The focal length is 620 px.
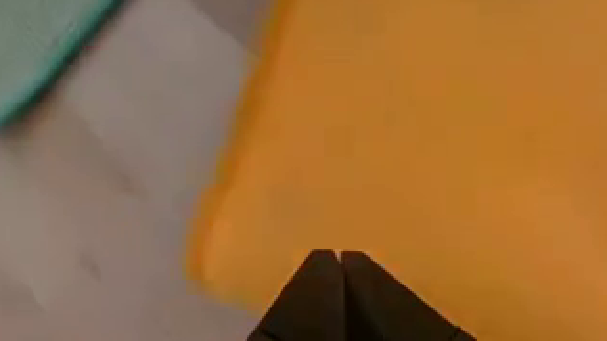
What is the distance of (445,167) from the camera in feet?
0.46

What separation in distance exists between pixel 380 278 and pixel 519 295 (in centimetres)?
4.9

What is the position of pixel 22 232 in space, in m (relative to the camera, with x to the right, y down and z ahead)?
(-0.084, 0.019, 0.184)

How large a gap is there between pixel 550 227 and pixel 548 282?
0.45 inches

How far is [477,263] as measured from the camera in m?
0.13

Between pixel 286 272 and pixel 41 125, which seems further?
pixel 41 125

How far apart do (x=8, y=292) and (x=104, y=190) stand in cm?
4.3

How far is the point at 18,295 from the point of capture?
0.18 m

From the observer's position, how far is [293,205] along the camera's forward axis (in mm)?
152

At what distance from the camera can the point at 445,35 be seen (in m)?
0.15

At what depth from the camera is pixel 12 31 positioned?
191 mm

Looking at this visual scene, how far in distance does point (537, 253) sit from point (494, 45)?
0.05 meters

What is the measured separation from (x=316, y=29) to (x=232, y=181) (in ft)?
0.15

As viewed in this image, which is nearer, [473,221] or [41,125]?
[473,221]

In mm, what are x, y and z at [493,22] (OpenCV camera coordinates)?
(44, -34, 144)

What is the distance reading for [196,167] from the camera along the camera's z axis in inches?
6.51

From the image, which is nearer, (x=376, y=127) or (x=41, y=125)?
(x=376, y=127)

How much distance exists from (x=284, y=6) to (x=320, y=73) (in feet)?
0.07

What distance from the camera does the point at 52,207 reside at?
18.1 cm

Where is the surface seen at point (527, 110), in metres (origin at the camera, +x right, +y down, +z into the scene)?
(0.049, -0.013, 0.137)

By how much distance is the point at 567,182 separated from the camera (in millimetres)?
130
